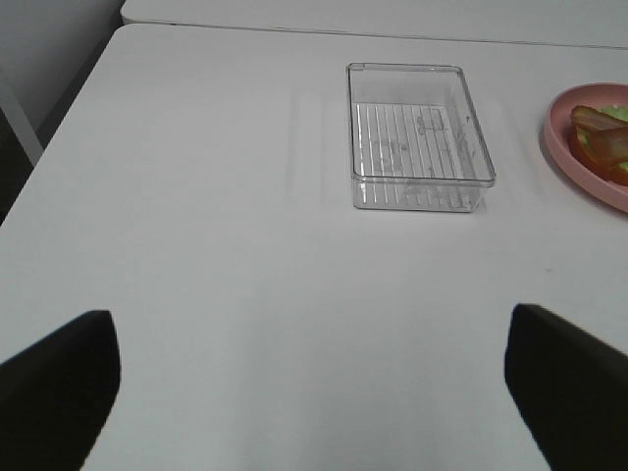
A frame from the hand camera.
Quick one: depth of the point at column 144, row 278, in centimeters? 41.4 centimeters.
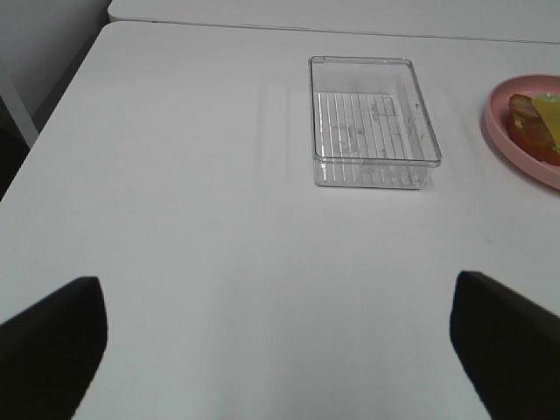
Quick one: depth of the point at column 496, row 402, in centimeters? 10.1 centimeters.
